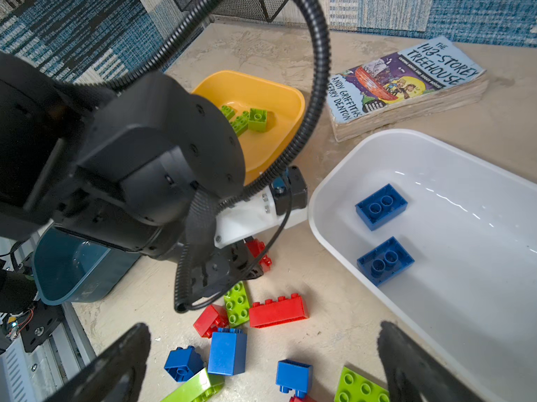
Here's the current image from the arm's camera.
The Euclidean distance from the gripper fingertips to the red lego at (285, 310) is 186 mm.
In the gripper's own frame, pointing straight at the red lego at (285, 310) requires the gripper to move down.
